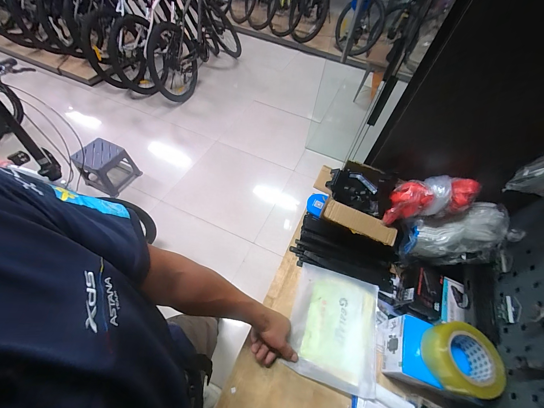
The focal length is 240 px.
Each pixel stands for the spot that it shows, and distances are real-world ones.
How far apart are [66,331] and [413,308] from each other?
668mm

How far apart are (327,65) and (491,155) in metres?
2.44

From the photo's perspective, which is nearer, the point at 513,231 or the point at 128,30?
the point at 513,231

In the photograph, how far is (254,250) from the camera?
156.2cm

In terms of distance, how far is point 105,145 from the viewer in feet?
5.20

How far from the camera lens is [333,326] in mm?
580

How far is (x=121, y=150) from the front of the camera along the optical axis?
5.197ft

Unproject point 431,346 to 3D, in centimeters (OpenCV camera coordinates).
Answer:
(31.5, 28.2, 46.6)

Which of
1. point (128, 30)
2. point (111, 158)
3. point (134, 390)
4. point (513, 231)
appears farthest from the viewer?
point (128, 30)

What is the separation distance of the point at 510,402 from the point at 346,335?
285 millimetres

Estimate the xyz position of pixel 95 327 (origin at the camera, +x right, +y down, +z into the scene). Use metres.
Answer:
(-0.155, 0.108, 0.207)

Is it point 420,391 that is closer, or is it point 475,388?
point 475,388

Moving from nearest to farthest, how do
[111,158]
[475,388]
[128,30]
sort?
[475,388]
[111,158]
[128,30]

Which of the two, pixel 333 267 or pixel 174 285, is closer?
pixel 174 285

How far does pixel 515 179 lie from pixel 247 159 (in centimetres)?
178.5

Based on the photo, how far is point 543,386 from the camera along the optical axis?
1.221ft

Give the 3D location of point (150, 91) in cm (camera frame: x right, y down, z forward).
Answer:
(-113.4, -104.5, 219.4)

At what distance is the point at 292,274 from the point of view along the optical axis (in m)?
0.65

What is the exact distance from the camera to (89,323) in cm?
20.5

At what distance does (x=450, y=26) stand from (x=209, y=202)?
63.15 inches

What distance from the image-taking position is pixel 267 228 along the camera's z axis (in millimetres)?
1704

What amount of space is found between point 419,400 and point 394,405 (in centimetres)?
6.3

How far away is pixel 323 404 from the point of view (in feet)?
1.63
